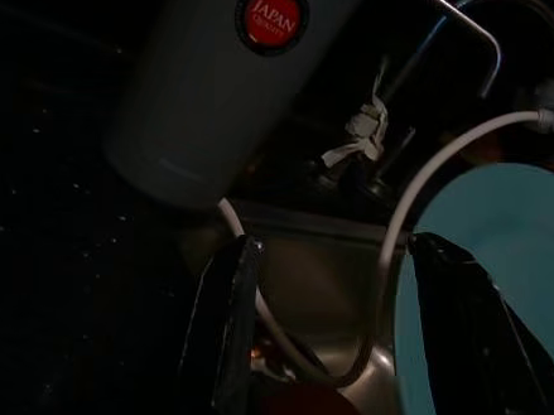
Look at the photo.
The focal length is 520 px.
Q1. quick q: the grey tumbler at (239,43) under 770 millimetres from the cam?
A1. Yes

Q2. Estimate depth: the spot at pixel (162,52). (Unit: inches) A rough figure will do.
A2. Estimated at 14 inches.

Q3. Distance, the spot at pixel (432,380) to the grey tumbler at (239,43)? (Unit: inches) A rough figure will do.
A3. I'd say 12 inches.

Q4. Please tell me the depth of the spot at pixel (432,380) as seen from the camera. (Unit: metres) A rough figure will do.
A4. Roughly 0.09 metres.

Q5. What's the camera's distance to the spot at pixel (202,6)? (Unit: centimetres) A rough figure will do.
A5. Looks like 34 centimetres.

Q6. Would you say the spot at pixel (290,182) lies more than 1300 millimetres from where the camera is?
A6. No

